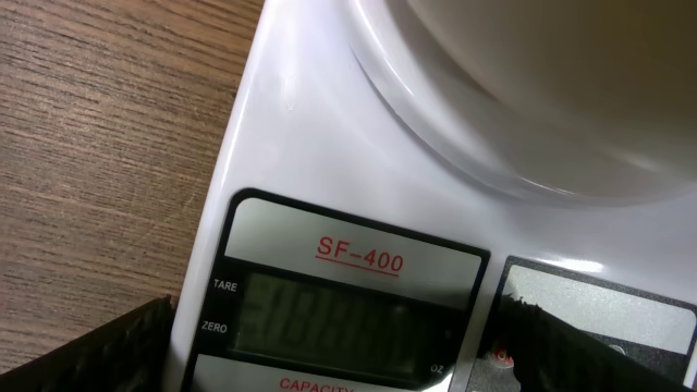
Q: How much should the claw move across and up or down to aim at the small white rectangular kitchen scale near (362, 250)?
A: right 0.4 cm, then up 2.1 cm
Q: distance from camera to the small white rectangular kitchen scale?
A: approximately 8.8 cm
